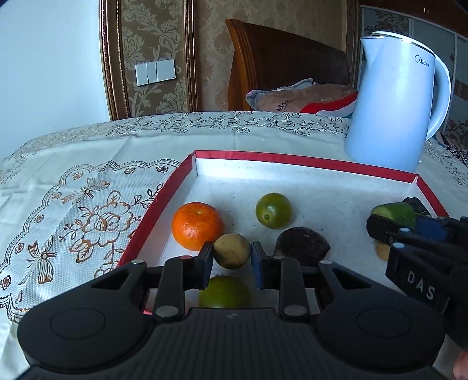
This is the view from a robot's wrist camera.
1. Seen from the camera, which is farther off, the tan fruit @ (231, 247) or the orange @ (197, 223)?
The orange.
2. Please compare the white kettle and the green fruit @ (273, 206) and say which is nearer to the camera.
The green fruit.
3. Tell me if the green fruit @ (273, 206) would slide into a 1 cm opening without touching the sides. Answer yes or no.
No.
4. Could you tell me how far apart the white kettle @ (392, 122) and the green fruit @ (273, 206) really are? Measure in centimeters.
24.2 cm.
